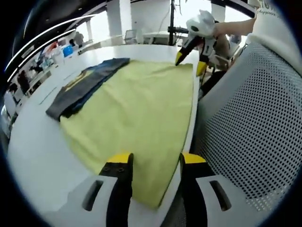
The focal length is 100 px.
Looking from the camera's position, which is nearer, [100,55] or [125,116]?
[125,116]

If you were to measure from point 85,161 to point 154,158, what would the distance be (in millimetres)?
108

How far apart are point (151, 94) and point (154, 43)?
245.6 centimetres

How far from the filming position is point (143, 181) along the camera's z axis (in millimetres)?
99

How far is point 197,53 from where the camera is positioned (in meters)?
0.468

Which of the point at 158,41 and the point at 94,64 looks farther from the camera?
the point at 158,41

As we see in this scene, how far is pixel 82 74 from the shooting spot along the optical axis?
28.7 centimetres

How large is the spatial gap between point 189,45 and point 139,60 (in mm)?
198

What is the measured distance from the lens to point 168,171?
0.108 metres

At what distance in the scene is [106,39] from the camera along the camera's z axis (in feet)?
7.162

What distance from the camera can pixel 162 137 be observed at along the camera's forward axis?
0.460ft

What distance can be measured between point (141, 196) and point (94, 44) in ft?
10.832

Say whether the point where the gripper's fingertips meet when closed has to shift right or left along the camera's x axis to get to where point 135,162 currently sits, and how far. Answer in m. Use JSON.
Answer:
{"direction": "left", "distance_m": 0.022}

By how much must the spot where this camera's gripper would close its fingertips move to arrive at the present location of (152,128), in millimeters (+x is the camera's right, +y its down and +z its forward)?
(-2, -26, 27)

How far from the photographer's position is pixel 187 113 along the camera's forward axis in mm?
169

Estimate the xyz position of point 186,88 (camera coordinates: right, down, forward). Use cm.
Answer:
(7.1, -5.6, 22.1)

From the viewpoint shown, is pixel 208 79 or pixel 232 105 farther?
pixel 208 79

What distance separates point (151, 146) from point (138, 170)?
3.7 centimetres

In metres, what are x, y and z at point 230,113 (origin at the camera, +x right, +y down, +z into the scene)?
(0.108, 0.002, 0.115)

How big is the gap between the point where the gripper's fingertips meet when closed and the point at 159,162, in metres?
0.016

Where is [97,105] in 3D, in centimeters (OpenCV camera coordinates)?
(-12.8, -1.5, 19.4)

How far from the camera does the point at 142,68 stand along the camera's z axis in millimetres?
306

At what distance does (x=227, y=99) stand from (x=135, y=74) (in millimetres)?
245

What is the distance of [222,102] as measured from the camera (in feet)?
0.457

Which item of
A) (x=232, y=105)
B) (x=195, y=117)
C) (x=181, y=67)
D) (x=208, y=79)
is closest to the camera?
(x=232, y=105)

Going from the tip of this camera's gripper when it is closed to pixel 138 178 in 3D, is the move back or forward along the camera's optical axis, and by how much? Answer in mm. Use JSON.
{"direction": "back", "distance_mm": 23}

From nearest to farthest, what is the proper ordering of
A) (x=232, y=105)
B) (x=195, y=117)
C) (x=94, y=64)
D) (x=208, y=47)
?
(x=232, y=105), (x=195, y=117), (x=208, y=47), (x=94, y=64)
